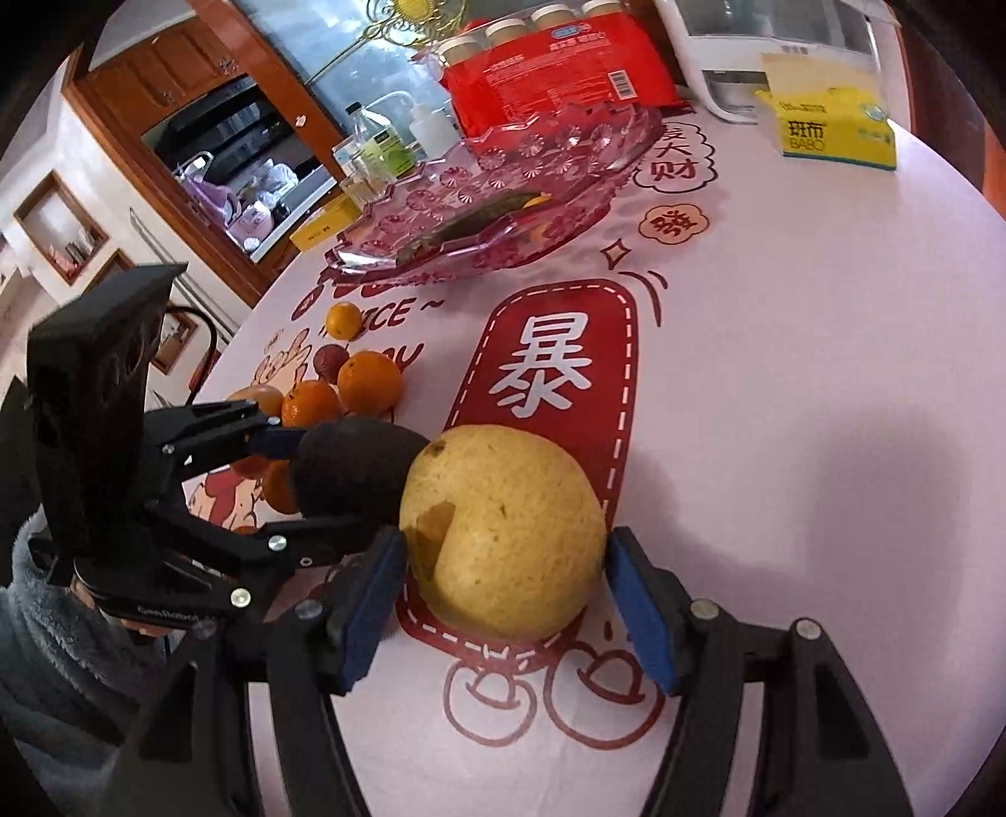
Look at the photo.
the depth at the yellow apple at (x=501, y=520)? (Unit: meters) Looking through the camera, the yellow apple at (x=501, y=520) is about 0.099 meters away.
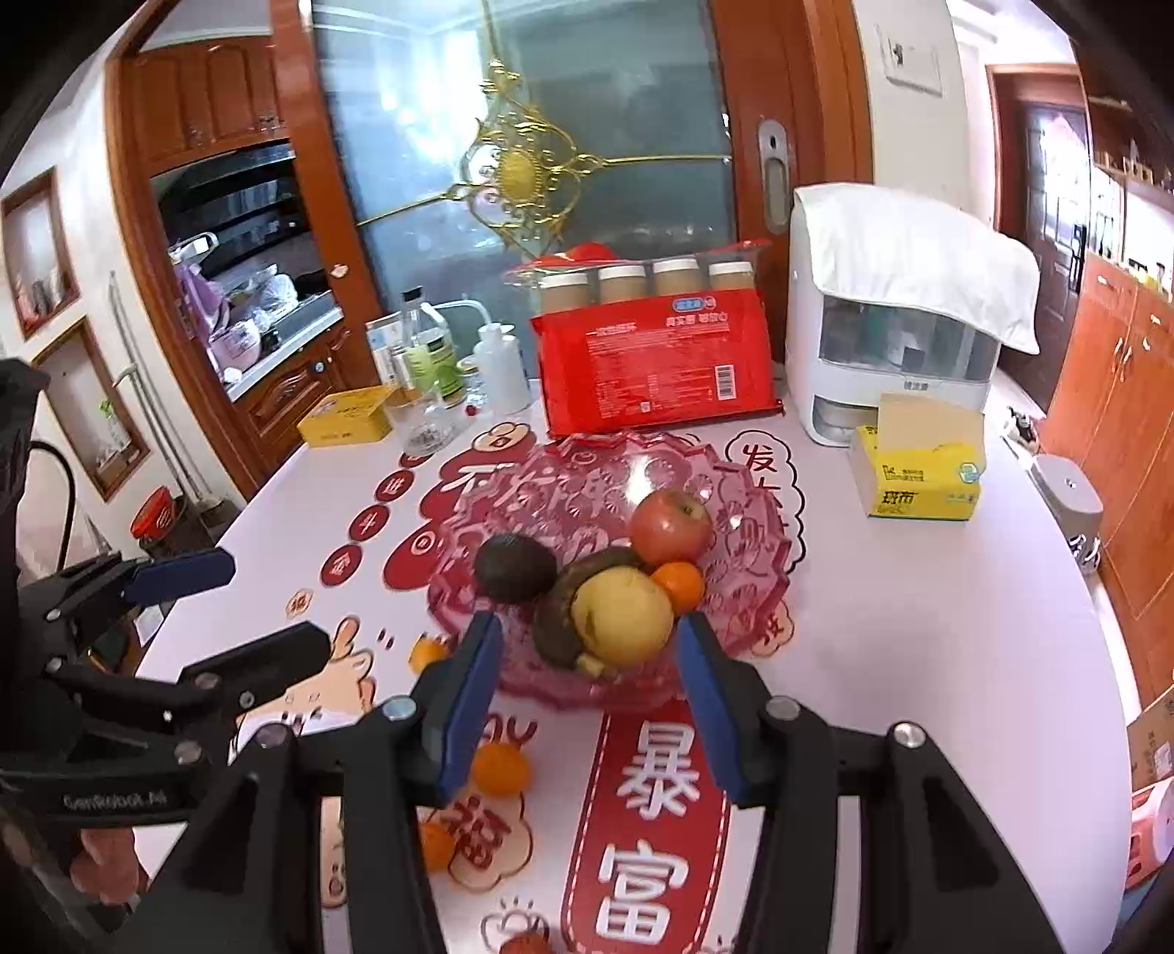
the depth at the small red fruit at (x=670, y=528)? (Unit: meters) Looking through the camera, the small red fruit at (x=670, y=528) is about 0.341 meters away.
